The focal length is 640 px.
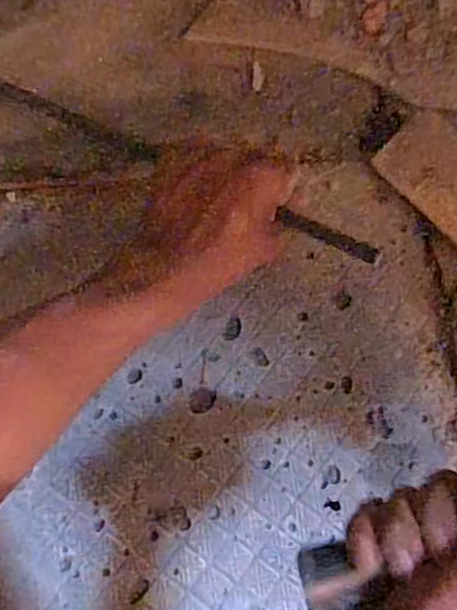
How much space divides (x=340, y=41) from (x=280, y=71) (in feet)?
0.18

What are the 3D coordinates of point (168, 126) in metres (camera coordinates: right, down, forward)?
(-0.047, -0.146, 0.540)

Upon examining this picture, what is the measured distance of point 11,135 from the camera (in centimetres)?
54.3

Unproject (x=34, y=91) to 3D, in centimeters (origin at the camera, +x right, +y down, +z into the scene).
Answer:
(-15.3, -17.1, 54.5)

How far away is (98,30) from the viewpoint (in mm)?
553

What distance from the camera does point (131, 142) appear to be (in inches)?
21.22

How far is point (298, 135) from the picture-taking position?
0.54 metres

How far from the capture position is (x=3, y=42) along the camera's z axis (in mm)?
551

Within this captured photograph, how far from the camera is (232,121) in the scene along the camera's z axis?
540 mm

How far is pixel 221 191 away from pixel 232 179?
1.4 cm

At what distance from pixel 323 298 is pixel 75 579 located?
11.39 inches

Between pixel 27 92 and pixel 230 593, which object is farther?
pixel 27 92

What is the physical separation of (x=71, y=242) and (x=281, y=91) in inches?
8.36

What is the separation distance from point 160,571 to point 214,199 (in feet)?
0.98

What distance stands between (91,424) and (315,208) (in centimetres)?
24.8

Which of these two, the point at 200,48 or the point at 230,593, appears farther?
the point at 200,48

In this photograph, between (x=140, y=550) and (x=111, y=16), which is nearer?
(x=140, y=550)

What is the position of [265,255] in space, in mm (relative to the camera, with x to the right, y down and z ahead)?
(32, -40, 529)

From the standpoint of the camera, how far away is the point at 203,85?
54.2 cm

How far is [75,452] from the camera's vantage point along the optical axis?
510 mm

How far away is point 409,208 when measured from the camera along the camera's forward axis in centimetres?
52.5
